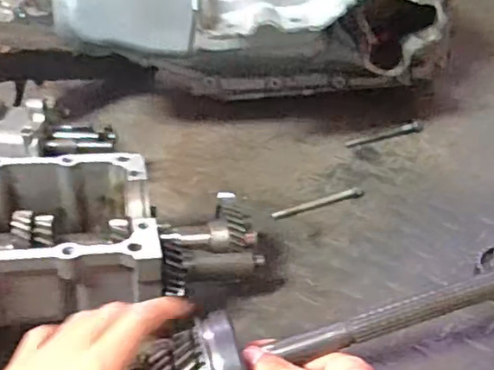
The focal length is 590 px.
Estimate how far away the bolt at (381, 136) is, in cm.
72.2
